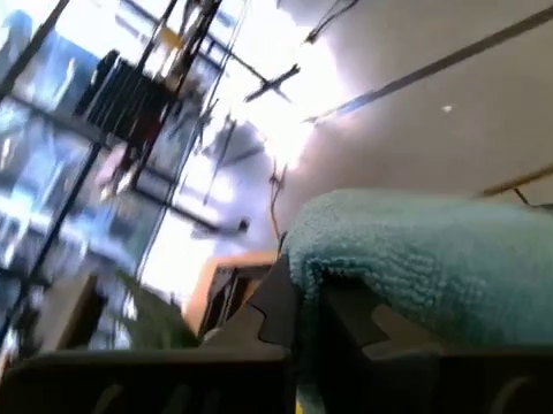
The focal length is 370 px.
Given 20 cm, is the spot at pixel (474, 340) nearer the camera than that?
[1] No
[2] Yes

2

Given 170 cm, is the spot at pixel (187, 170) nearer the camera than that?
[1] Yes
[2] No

2

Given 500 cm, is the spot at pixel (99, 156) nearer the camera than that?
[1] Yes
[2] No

1

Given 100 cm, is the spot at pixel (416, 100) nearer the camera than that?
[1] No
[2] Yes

1

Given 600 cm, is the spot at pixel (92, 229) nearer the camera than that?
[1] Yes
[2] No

1

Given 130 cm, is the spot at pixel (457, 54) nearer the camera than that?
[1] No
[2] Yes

1

